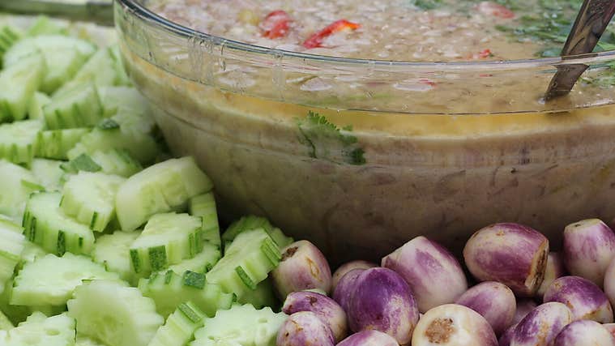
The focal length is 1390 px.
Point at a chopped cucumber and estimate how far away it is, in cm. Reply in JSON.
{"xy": [54, 279], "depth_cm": 62.1}
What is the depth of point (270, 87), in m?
0.625
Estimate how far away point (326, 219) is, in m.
0.658
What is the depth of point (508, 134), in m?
0.608
